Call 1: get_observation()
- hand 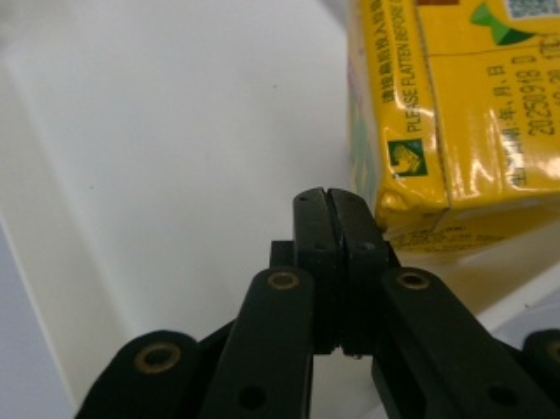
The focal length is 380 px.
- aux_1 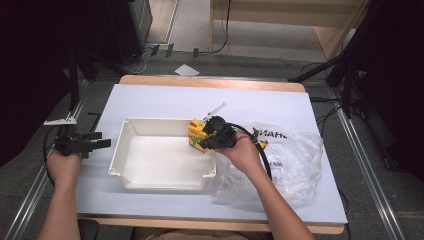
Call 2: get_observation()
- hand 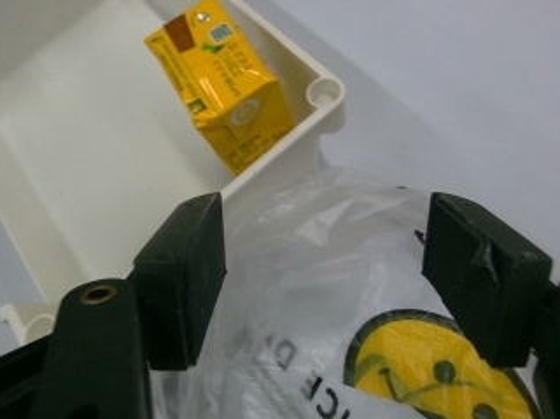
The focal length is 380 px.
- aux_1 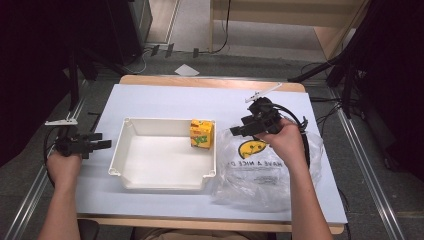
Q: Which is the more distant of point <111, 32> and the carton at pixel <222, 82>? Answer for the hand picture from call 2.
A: Looks like point <111, 32>.
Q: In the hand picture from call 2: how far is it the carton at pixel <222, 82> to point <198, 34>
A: Somewhere around 33 mm.
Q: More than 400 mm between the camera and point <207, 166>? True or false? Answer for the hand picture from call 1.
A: False
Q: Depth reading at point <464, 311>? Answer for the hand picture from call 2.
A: About 83 mm from the camera.
